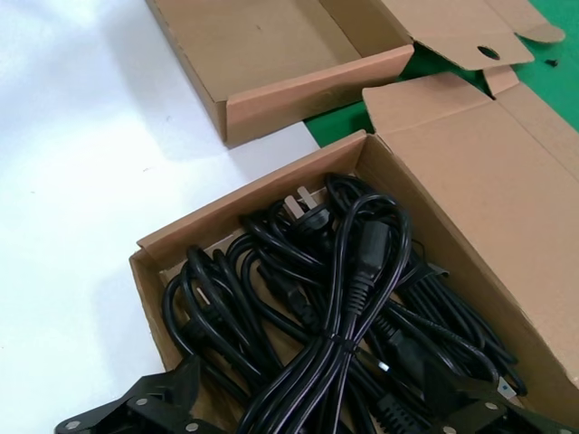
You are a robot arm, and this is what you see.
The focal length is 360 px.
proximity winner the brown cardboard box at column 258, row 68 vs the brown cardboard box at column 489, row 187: The brown cardboard box at column 489, row 187.
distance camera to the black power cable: 245 millimeters.
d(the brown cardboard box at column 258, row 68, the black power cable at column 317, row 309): 235 millimeters.
